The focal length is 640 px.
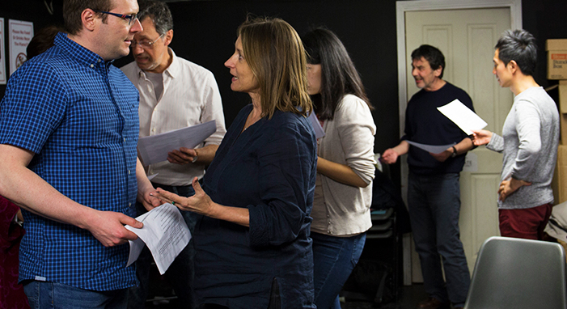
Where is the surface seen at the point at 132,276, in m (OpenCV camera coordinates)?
(-0.45, 0.36, 1.91)

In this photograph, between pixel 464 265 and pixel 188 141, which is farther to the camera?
pixel 464 265

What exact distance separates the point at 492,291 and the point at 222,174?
1.65 metres

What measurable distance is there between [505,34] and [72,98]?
2691 mm

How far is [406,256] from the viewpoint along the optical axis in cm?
543

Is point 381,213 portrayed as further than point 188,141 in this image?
Yes

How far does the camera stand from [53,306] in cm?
174

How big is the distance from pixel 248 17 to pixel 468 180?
144 inches

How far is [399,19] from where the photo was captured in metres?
5.41

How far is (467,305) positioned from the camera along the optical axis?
2.92 metres

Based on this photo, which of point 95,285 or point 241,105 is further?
point 241,105

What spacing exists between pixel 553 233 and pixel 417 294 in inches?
48.5

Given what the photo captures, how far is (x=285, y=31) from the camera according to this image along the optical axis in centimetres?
190

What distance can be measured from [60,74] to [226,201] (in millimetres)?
572

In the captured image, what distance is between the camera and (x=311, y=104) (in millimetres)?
1938

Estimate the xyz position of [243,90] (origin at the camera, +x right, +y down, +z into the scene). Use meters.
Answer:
(-0.12, -0.19, 1.90)

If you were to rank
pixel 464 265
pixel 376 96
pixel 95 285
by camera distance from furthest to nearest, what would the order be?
pixel 376 96
pixel 464 265
pixel 95 285

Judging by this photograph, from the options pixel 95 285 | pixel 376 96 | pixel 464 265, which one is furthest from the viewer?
pixel 376 96

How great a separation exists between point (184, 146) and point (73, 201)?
951 millimetres

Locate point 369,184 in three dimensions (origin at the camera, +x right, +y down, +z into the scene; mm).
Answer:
(332, 114, 2505)

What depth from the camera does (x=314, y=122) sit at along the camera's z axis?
7.91 ft

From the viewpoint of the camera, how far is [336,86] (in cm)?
253

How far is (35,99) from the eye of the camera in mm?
1669
